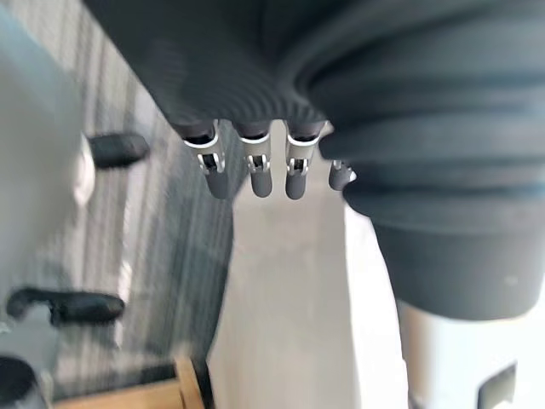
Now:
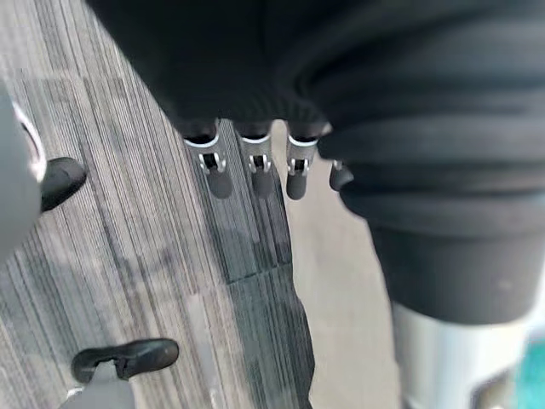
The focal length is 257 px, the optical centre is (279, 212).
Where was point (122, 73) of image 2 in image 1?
hidden
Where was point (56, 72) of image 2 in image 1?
hidden
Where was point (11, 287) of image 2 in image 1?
out of view
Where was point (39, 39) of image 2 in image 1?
out of view
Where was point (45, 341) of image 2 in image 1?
out of view
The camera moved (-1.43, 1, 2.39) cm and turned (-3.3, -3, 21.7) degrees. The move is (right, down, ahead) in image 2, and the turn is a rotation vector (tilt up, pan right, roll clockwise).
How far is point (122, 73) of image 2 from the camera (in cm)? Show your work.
Match in image 1: hidden, so can't triangulate
Depth by eye ≈ 52.6 cm
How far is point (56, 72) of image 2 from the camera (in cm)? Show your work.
Match in image 1: hidden, so can't triangulate
Depth by eye ≈ 48.7 cm
